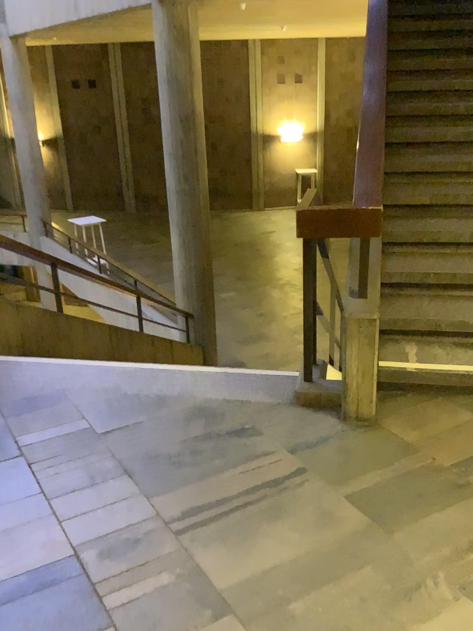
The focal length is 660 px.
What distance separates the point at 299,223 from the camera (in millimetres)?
2665

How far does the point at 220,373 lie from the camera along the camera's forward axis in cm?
333

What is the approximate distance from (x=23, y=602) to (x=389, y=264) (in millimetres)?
2584

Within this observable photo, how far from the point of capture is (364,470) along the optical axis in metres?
2.47

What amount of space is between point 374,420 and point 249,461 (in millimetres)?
606

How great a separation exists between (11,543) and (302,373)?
147 cm

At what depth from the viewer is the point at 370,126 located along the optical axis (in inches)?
120

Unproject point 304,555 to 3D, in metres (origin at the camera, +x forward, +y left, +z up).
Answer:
(2.05, -0.22, -0.75)

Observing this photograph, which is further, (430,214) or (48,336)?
(48,336)

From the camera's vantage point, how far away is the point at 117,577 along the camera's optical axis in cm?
199

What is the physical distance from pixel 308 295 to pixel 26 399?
55.3 inches

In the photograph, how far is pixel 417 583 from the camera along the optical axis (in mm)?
1913

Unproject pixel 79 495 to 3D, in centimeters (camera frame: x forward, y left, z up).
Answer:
(239, 57, -65)

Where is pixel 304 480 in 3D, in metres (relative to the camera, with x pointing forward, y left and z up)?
(2.44, -0.26, -0.61)

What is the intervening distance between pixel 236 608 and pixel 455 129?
3.71 meters

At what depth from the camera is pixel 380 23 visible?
3.91 meters

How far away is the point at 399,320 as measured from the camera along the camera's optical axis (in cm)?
336

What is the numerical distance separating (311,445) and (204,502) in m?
0.55

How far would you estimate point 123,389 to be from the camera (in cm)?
321
